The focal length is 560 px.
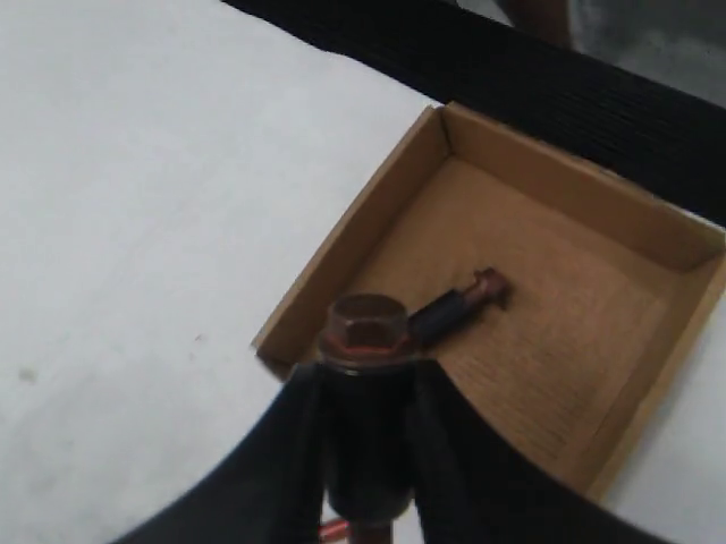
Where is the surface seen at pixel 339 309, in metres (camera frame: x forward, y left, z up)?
(0.109, 0.005, -0.012)

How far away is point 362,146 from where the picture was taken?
0.346m

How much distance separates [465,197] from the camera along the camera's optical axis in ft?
1.043

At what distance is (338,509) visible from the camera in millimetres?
110

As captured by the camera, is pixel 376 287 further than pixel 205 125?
No

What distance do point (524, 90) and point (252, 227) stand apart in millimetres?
185

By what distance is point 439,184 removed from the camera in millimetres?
325

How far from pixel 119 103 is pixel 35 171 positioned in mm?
74

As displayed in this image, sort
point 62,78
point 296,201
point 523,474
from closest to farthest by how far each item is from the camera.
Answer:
point 523,474 < point 296,201 < point 62,78

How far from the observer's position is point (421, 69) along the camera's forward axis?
35.8 centimetres

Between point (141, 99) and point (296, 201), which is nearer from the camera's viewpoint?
point (296, 201)

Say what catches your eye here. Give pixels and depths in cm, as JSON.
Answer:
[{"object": "bolt-in-sleeve assembly", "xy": [365, 341], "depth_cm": 10.6}, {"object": "cardboard box", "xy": [566, 180], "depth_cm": 28.3}]

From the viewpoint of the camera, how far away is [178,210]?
1.167ft

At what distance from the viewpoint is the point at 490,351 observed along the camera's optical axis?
283mm

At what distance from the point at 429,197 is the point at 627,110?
122 millimetres

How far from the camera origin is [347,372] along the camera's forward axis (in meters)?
0.102

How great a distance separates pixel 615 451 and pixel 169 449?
21.9 cm

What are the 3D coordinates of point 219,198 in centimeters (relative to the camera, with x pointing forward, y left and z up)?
(35.3, 9.3, 3.1)
